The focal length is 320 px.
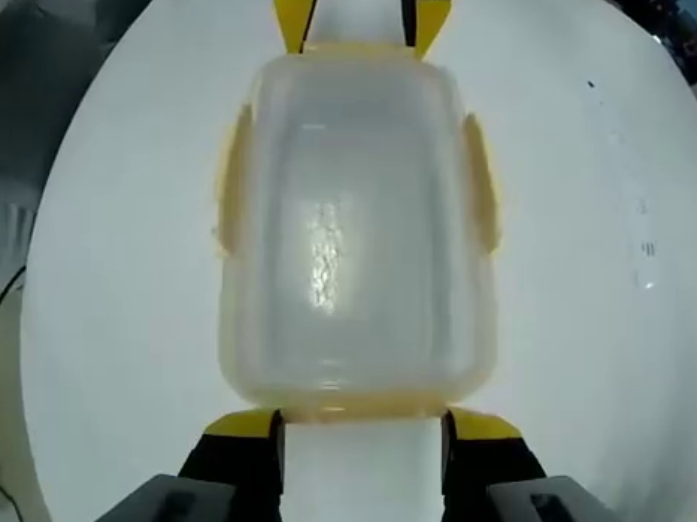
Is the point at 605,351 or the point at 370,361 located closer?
the point at 370,361

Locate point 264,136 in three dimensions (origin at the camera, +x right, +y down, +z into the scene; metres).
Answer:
(-0.053, -0.080, 0.186)

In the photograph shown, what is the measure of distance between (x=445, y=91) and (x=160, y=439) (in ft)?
1.108

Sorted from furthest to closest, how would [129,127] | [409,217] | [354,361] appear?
1. [129,127]
2. [409,217]
3. [354,361]

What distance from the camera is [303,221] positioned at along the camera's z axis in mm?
174

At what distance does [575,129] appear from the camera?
23.3cm

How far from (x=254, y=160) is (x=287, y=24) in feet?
0.280

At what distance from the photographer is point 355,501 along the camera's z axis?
157 millimetres

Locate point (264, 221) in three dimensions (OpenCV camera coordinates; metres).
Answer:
(-0.047, -0.022, 0.173)

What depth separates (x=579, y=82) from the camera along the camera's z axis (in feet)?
0.835

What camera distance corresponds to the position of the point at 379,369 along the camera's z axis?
0.513 feet

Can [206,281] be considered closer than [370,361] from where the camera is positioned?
No

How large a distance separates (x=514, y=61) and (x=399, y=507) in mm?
405

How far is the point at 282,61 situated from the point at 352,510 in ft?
1.117

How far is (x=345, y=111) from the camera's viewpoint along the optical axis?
7.64 inches

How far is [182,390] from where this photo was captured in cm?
16.8

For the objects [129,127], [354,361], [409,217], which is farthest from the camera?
[129,127]

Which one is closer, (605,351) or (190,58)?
(605,351)

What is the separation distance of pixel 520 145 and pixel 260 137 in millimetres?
200

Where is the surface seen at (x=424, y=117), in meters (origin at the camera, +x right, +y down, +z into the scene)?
(0.052, -0.100, 0.197)

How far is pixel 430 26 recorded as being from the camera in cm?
13.2

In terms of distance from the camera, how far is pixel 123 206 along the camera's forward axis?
19.3 cm

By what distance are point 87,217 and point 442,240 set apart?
26.7cm
